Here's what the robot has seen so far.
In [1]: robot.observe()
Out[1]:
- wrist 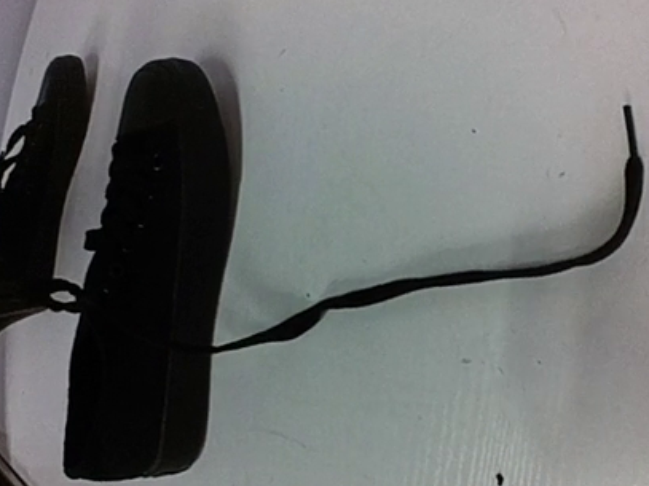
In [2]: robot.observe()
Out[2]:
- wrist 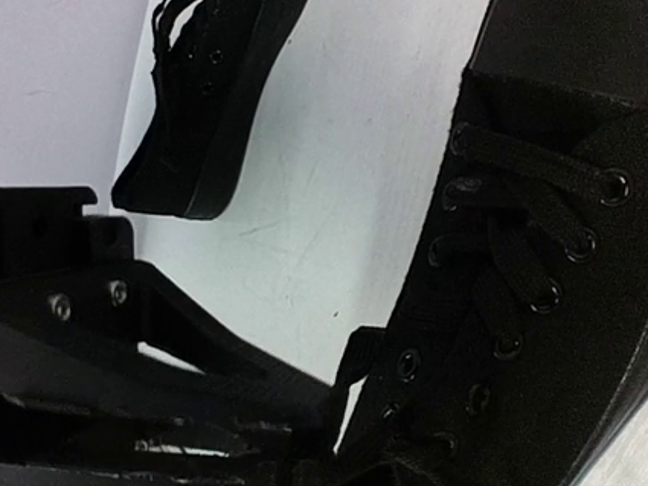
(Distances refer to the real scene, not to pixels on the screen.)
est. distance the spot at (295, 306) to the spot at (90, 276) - 0.171 meters
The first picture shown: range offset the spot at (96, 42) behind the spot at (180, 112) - 0.213 meters
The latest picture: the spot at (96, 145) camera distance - 0.598 meters
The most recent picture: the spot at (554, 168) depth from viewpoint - 0.120 meters
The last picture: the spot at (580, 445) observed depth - 0.125 meters
